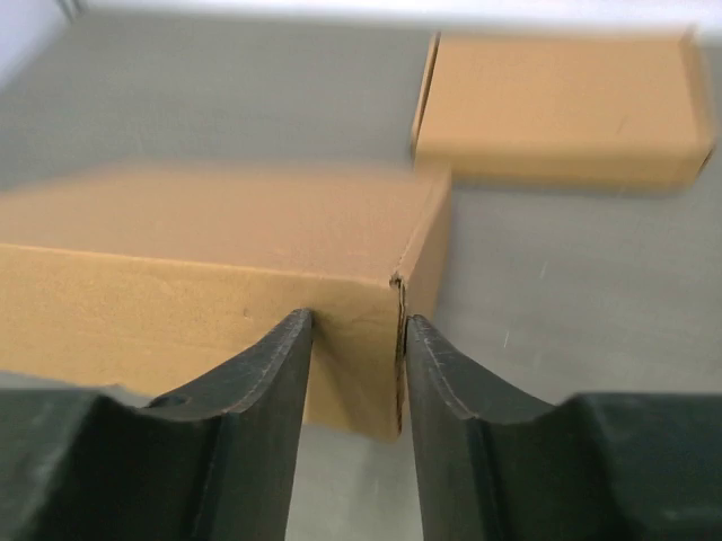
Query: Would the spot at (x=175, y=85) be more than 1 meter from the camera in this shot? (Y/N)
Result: N
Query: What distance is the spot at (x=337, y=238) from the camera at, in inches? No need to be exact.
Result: about 7 inches
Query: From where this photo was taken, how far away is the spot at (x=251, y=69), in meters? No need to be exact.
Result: about 0.48 meters
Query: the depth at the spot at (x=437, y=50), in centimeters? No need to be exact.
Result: about 39 centimeters
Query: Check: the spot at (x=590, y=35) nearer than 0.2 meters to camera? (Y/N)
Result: N
